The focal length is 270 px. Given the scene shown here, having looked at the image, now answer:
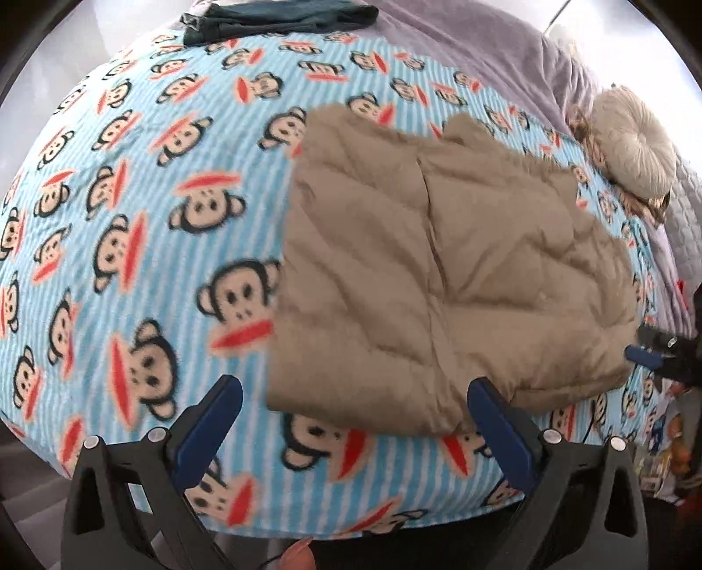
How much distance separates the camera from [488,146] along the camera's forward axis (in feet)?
0.963

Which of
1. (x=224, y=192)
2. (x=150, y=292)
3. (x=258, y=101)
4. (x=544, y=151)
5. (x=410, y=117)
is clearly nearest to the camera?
(x=150, y=292)

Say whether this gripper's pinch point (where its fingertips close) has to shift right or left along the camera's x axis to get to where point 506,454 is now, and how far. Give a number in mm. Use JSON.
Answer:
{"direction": "right", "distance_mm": 50}

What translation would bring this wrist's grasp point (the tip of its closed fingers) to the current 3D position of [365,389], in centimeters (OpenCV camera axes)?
(0.9, 2.7, 4.8)

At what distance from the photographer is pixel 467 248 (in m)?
0.239

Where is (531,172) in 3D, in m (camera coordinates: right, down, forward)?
(0.269, -0.191, 0.310)

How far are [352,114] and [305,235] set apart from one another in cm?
17.2

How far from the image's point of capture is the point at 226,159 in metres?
0.240

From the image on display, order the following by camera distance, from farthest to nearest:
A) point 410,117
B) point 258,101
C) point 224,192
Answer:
1. point 410,117
2. point 258,101
3. point 224,192

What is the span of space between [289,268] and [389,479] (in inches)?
7.79

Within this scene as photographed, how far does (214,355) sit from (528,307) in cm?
29.7

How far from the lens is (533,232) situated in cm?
25.2

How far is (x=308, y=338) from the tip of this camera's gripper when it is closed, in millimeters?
60

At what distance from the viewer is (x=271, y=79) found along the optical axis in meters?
0.285

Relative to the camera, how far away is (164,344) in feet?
0.613

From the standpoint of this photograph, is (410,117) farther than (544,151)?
No

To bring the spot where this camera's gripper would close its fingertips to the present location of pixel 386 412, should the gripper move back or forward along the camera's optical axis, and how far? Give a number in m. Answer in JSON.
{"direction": "forward", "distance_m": 0.046}

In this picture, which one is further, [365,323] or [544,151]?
[544,151]

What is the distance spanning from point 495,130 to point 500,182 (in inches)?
8.72

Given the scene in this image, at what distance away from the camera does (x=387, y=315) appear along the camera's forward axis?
0.201 metres

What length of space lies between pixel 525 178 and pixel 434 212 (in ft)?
0.587

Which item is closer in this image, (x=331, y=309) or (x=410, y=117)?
(x=331, y=309)

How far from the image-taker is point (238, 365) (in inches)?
7.86

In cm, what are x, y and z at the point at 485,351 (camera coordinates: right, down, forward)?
(11.1, 4.4, 20.6)

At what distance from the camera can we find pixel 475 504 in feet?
0.709

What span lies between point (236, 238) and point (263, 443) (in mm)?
176

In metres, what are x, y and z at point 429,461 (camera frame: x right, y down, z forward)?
(0.070, 0.148, 0.210)
